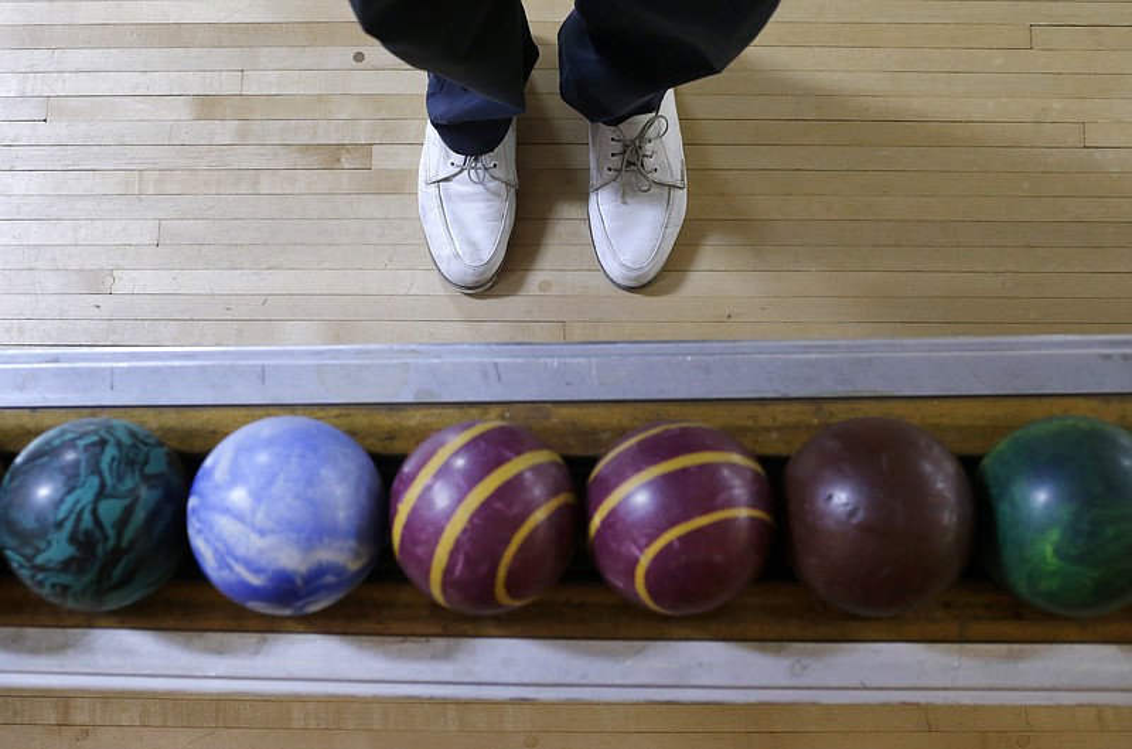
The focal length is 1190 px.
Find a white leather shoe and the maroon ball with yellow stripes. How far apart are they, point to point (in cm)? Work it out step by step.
White leather shoe: pixel (637, 194), depth ≈ 114.1 cm
Maroon ball with yellow stripes: pixel (483, 517), depth ≈ 76.1 cm
Offset in the image plane ≈ 28.9 cm
Depth offset = 114.1 - 76.1 = 38.0 cm
Distance = sqrt(offset in the image plane^2 + depth offset^2) = sqrt(28.9^2 + 38.0^2) = 47.7 cm
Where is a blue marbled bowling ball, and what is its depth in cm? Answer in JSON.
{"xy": [286, 516], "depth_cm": 77.2}
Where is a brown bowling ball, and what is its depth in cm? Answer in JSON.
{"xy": [878, 516], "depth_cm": 75.3}
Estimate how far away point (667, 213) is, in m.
1.14
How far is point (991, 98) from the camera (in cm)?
123.5
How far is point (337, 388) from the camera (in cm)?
91.8
